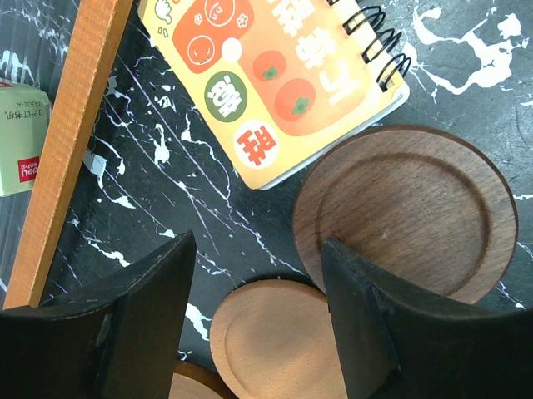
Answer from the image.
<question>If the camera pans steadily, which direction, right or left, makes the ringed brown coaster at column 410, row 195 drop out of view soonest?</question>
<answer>left</answer>
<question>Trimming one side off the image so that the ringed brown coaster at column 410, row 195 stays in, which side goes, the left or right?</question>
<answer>left</answer>
